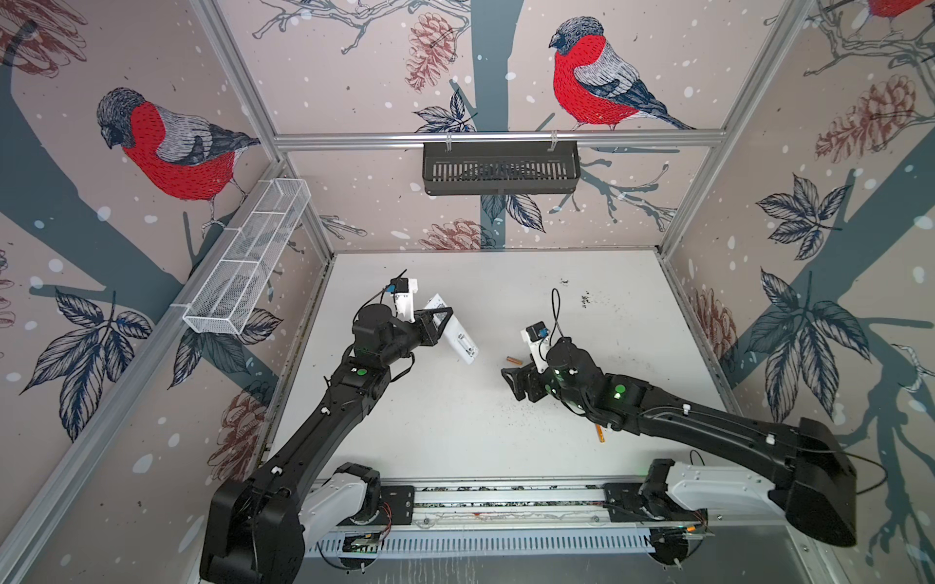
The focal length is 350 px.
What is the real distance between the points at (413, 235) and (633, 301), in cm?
77.0
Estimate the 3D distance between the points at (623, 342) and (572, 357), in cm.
51.3
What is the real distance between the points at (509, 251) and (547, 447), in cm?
68.6
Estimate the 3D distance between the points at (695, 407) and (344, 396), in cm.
52.3
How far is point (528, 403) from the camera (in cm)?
89.4
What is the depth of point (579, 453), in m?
0.82
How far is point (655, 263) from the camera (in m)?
1.22
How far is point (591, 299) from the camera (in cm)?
111.1
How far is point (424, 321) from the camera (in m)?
0.69
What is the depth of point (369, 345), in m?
0.60
